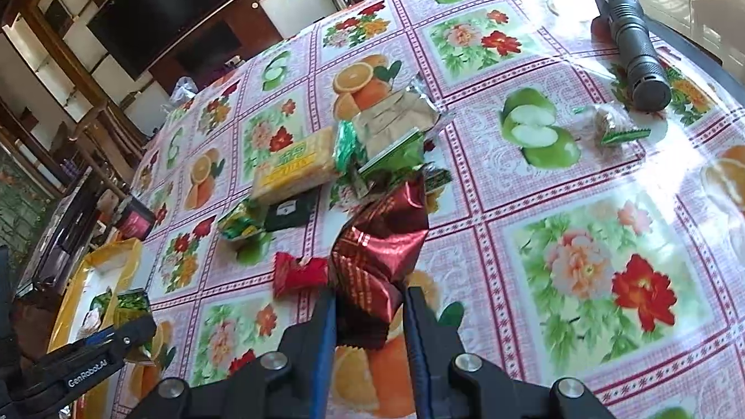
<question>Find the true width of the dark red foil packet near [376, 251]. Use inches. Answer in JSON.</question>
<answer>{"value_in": 1}</answer>
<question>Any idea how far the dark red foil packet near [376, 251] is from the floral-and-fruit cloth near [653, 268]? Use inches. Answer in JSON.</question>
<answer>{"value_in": 6}</answer>
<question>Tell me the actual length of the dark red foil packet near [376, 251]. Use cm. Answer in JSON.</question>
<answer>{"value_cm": 6}</answer>
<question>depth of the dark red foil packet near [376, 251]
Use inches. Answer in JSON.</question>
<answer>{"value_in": 4}</answer>
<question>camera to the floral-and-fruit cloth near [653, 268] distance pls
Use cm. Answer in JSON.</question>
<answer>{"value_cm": 13}</answer>
